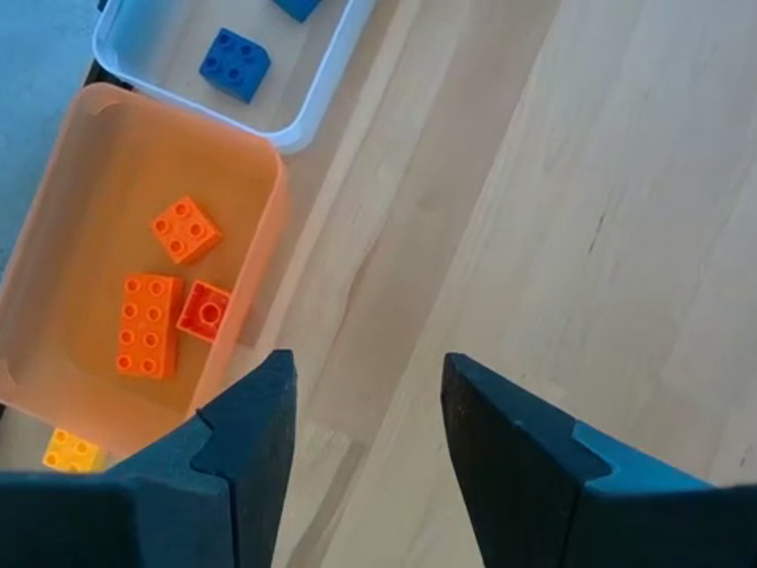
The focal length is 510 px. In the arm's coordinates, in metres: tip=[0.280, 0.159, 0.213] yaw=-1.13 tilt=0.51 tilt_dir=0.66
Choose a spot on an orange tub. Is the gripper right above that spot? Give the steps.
Orange tub: pixel (35, 300)
Where the gripper would land: (382, 372)
Offset right in the picture ≈ -0.212 m
Offset up in the picture ≈ 0.043 m
Picture right, in the arm's axes = (cos(yaw), sin(yaw)) = (cos(-1.13), sin(-1.13)) = (0.427, -0.904)
Picture up, in the arm's axes = (-sin(yaw), cos(yaw)) = (0.904, 0.427)
Move = offset right × picture right + offset up × picture up = -0.212 × (0.427, -0.904) + 0.043 × (0.904, 0.427) = (-0.052, 0.210) m
Target = tip + move = (0.280, 0.159) + (-0.052, 0.210) = (0.228, 0.369) m
Distance to move = √((-0.052)² + 0.210²) = 0.216 m
Lined up (within 0.02 m)? 0.216 ≥ 0.02, so no
